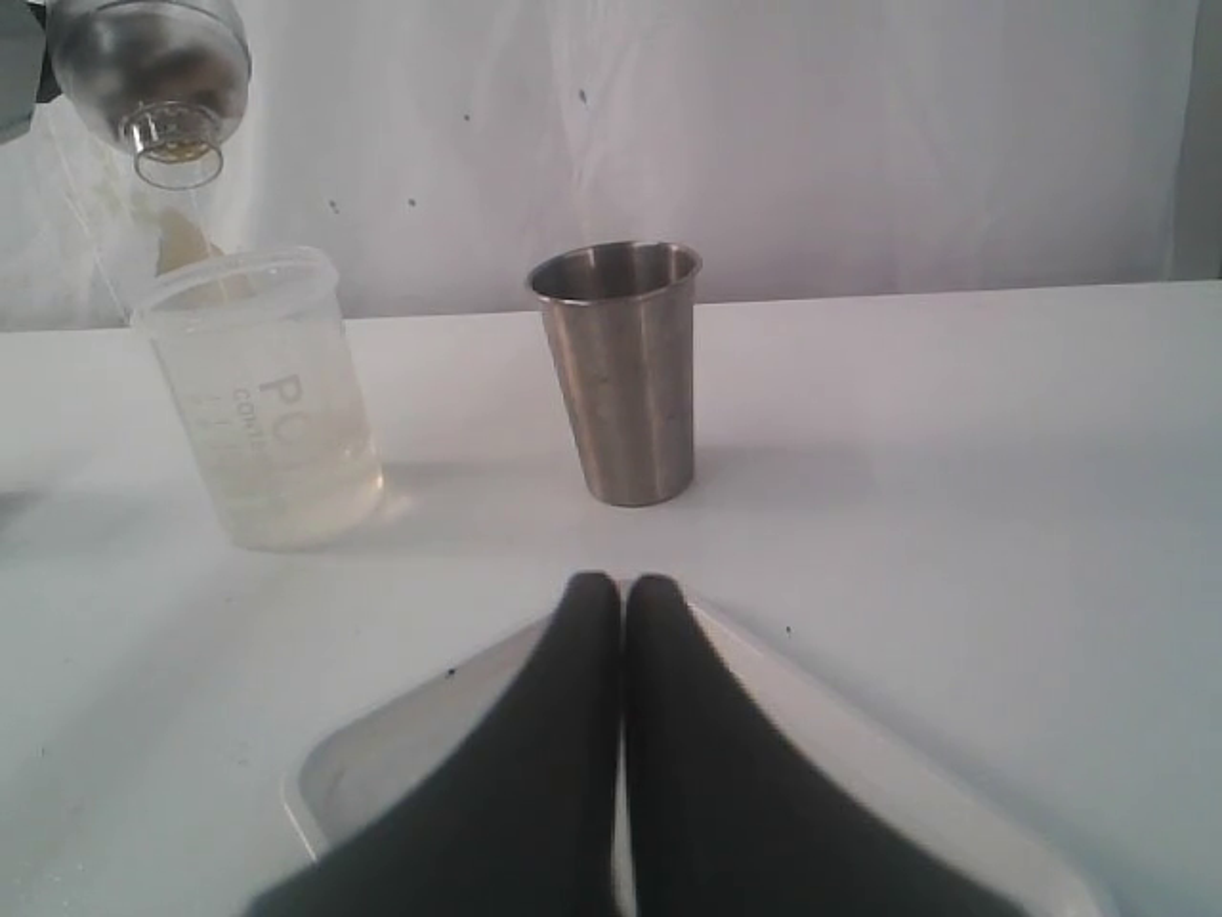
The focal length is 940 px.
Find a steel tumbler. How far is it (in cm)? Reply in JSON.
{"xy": [617, 375], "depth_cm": 45.6}
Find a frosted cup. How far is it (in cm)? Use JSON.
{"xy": [268, 402], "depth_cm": 47.0}
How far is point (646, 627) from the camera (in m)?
0.101
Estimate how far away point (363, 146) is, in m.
0.784
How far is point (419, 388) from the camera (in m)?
0.693
